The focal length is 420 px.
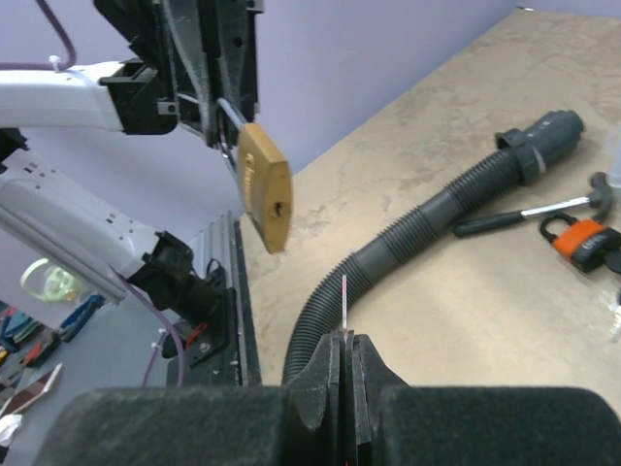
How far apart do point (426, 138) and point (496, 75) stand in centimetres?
16.3

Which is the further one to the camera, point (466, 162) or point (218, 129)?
point (466, 162)

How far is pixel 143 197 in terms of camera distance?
904 millimetres

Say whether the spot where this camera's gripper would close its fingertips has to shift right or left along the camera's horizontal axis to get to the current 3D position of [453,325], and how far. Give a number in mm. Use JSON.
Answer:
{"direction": "right", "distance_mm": 133}

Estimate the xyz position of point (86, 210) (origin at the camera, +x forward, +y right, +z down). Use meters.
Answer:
(0.568, -0.284, -0.029)

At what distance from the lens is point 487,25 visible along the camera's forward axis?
2.692 ft

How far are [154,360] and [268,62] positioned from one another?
56.0cm

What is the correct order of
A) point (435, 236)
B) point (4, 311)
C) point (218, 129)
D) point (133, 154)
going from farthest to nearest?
point (4, 311) > point (133, 154) > point (435, 236) > point (218, 129)

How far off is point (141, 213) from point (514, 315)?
77.9 centimetres

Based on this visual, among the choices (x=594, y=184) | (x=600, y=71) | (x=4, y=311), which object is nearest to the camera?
(x=594, y=184)

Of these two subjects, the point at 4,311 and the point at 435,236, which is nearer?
the point at 435,236

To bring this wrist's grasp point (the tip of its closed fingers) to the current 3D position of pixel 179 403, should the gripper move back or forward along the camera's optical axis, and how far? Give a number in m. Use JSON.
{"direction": "back", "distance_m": 0.111}

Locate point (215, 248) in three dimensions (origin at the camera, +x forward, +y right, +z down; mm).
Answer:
(862, -185, 30)

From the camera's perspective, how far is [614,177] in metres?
0.369

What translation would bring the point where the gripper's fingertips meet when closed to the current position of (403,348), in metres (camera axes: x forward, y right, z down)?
(0.290, 0.085, 0.083)

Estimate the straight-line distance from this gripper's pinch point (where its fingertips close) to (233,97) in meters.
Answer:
0.207

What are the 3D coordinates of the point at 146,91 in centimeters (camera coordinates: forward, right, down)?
(42.4, -15.7, -13.6)

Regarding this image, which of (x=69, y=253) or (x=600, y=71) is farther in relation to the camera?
(x=69, y=253)

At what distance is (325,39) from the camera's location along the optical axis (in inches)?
31.13

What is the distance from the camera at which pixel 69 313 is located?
1.095m

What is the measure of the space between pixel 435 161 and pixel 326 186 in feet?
0.715

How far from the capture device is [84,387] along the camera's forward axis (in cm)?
79.0

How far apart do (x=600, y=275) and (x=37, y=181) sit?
62.6 cm

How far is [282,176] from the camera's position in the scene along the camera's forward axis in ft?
0.689

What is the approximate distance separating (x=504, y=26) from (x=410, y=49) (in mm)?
181

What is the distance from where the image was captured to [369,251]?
50.2 centimetres

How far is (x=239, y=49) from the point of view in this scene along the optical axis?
31.1 centimetres
